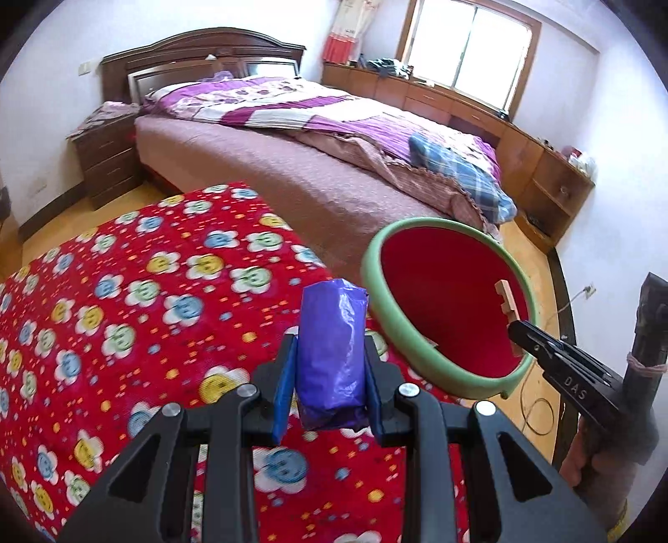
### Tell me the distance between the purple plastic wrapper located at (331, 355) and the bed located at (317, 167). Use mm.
693 mm

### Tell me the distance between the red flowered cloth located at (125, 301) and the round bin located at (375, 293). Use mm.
247 mm

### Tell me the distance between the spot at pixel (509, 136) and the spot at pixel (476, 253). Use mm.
2569 mm

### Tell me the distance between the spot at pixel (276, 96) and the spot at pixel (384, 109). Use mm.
753 mm

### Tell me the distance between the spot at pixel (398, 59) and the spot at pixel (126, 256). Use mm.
3522 mm

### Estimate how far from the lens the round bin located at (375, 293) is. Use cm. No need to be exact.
23 cm

